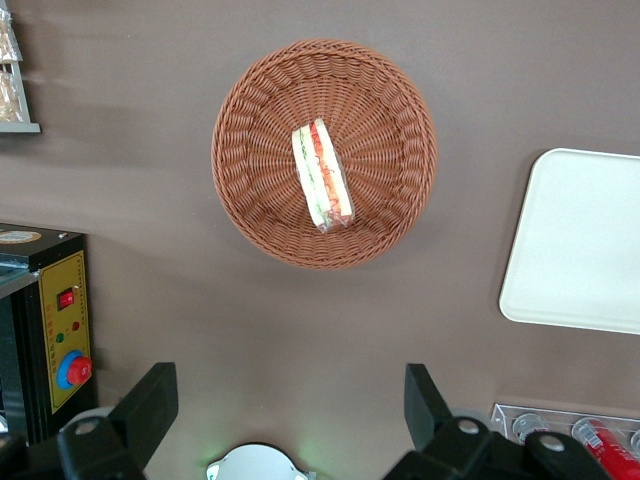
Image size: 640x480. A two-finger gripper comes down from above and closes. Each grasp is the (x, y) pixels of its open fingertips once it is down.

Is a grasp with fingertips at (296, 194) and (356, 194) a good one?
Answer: Yes

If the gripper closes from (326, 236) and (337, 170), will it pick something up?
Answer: No

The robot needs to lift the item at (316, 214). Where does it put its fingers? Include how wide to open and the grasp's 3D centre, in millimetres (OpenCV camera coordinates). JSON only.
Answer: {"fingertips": [[294, 188], [347, 164]], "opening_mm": 72, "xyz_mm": [-2, -85, 480]}

